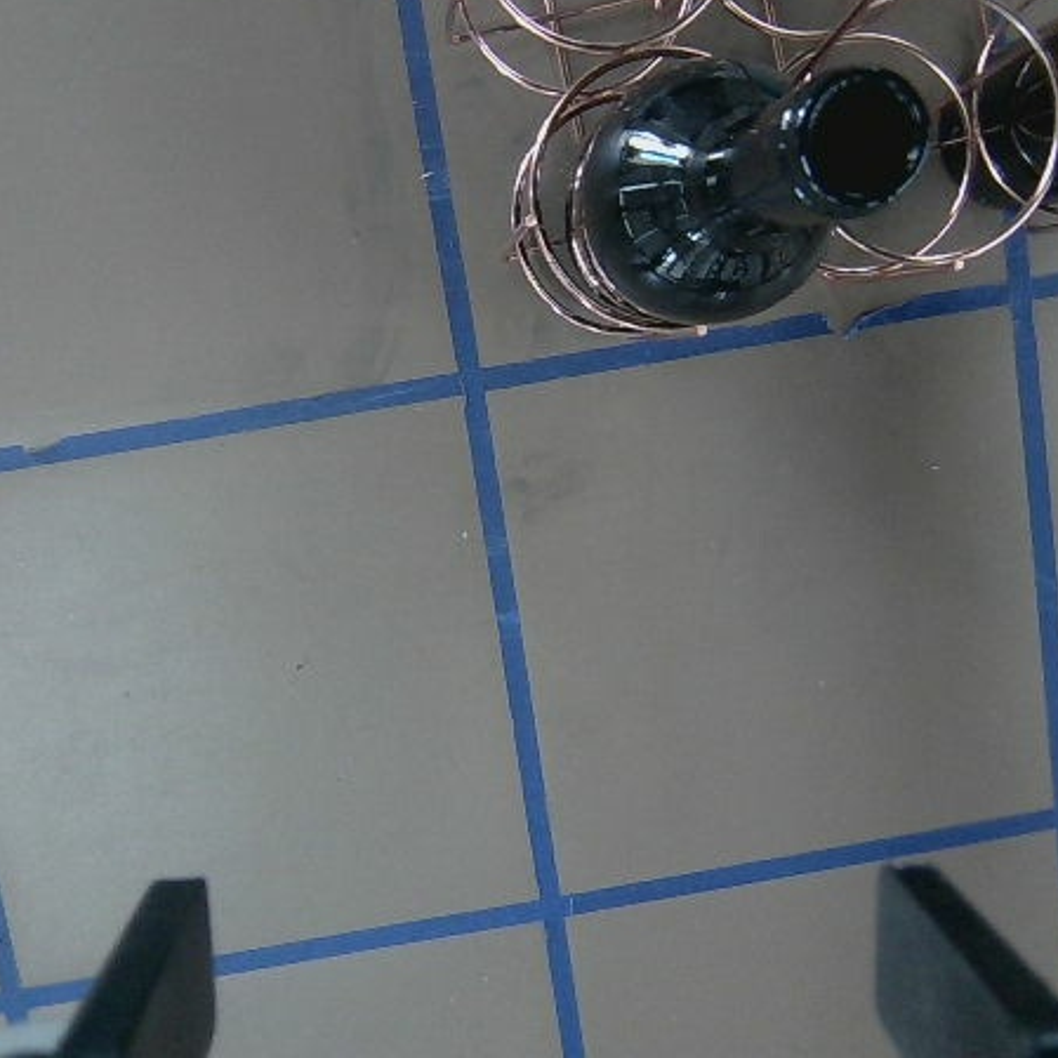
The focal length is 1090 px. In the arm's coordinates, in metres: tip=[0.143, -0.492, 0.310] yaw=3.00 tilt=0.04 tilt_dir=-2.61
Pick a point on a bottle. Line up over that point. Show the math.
Bottle: pixel (719, 175)
Spot straight below the gripper: (466, 576)
Gap right in the picture: about 0.058 m
Gap up in the picture: about 0.127 m
Picture right, in the arm's axes = (cos(yaw), sin(yaw)) = (cos(3.00), sin(3.00)) = (-0.990, 0.141)
Picture up, in the arm's axes = (-sin(yaw), cos(yaw)) = (-0.141, -0.990)
Move = gap right * picture right + gap up * picture up = 0.058 * (-0.990, 0.141) + 0.127 * (-0.141, -0.990) = (-0.075, -0.118) m
New position = tip + move = (0.143, -0.492) + (-0.075, -0.118) = (0.068, -0.610) m
Distance to move = sqrt((-0.075)^2 + (-0.118)^2) = 0.140 m
Lined up to begin with (within 0.02 m)? 0.140 >= 0.02, so no
